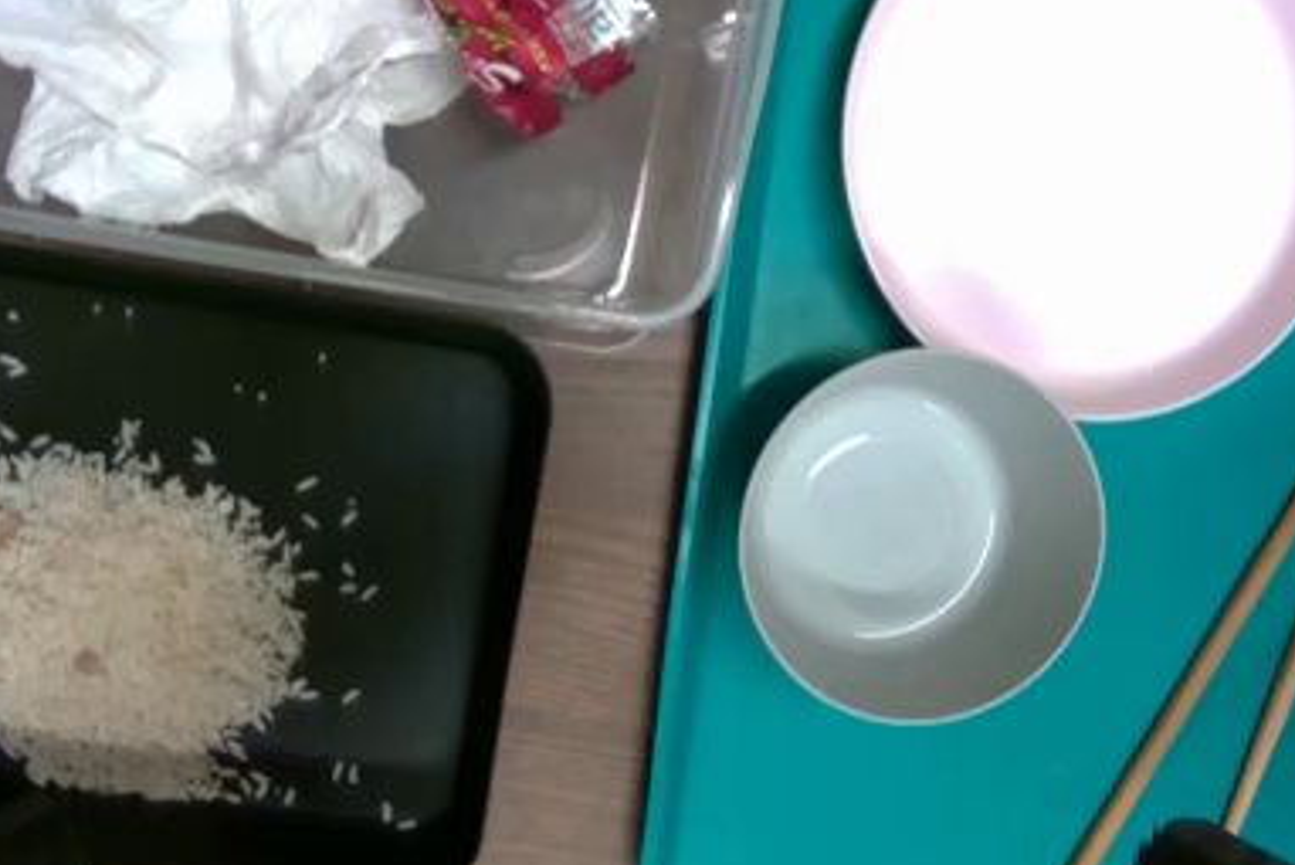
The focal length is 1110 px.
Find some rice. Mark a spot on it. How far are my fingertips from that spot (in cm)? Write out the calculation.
Where the fingertips would meet: pixel (604, 861), depth ≈ 9.5 cm
Rice: pixel (116, 656), depth ≈ 36.9 cm
Forward = object depth - fingertip depth = 36.9 - 9.5 = 27.4 cm
Right of the fingertips ≈ -16.7 cm
Down from the fingertips ≈ 2.8 cm
Distance = √(forward² + right² + down²) = √(27.4² + (-16.7)² + 2.8²) = 32.2 cm
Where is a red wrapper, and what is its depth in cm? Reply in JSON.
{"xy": [547, 11], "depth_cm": 34.1}
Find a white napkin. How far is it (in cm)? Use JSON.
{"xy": [215, 15], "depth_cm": 33.0}
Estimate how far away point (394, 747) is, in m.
0.385
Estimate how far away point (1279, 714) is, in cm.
41.8
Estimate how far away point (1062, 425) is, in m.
0.361
